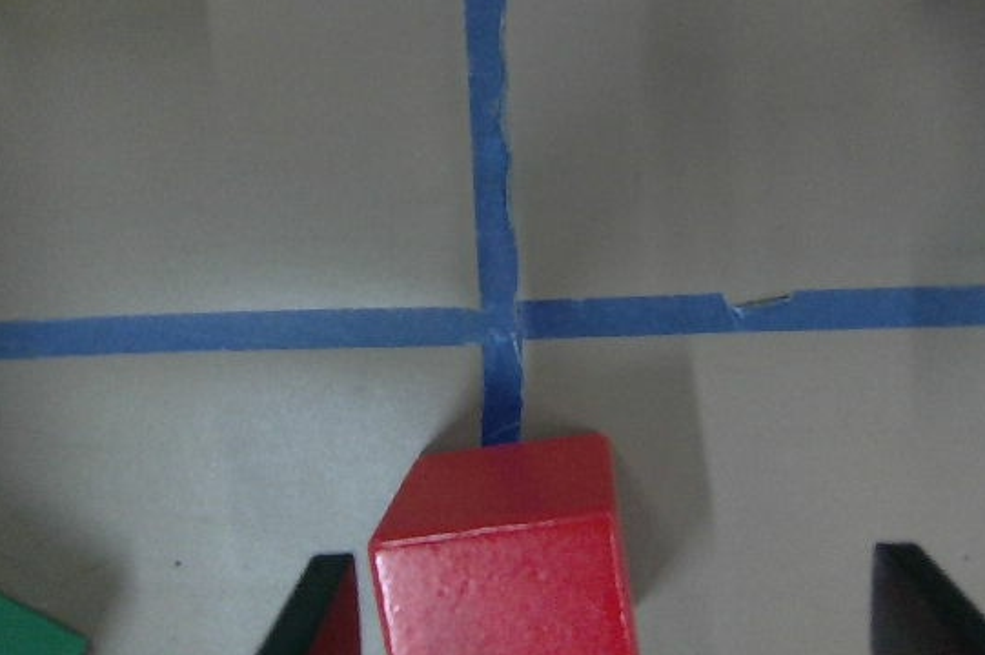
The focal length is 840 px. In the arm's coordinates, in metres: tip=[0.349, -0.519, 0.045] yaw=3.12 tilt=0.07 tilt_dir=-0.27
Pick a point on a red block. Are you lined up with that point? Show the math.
Red block: at (496, 552)
Going straight down, the gripper lands at: (610, 564)
Offset right in the picture: about -0.022 m
Offset up in the picture: about 0.003 m
Picture right, in the arm's axes = (cos(yaw), sin(yaw)) = (cos(3.12), sin(3.12)) = (-1.000, 0.022)
Picture up, in the arm's axes = (-sin(yaw), cos(yaw)) = (-0.022, -1.000)
Move = offset right * picture right + offset up * picture up = -0.022 * (-1.000, 0.022) + 0.003 * (-0.022, -1.000) = (0.022, -0.003) m
Target = tip + move = (0.349, -0.519) + (0.022, -0.003) = (0.371, -0.522) m
Length of the move = sqrt(0.022^2 + (-0.003)^2) = 0.022 m
Lined up (within 0.02 m)? 0.022 >= 0.02, so no
